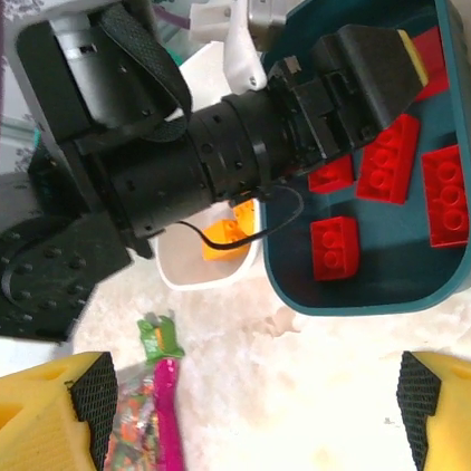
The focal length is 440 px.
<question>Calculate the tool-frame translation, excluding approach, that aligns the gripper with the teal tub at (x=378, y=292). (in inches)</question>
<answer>Go 3.7 in to the right and 5.1 in down.</answer>
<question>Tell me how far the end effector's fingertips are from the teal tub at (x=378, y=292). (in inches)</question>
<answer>Around 10.1 in to the teal tub at (x=378, y=292).</answer>
